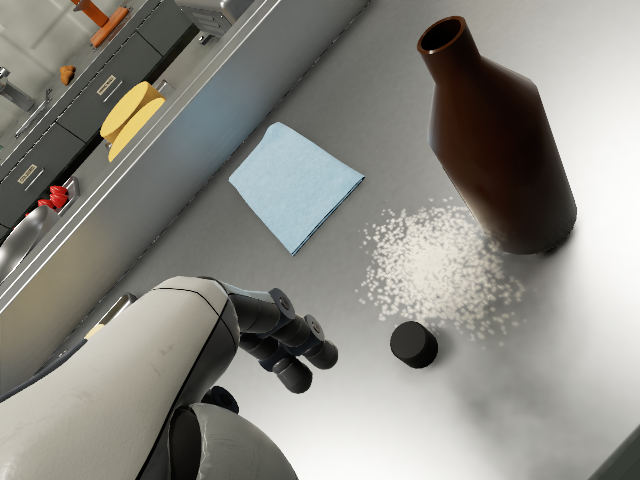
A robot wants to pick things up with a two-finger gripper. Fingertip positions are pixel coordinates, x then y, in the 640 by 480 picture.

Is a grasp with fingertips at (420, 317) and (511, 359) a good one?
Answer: No

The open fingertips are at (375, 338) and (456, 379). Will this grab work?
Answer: Yes

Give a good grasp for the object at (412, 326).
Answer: [[394, 377], [441, 318]]

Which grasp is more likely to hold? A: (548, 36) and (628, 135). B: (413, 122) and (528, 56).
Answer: B

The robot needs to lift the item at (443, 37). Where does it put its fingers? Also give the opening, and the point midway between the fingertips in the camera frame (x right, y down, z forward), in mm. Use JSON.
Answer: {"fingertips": [[411, 125], [531, 54]], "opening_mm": 59, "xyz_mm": [69, -69, 201]}

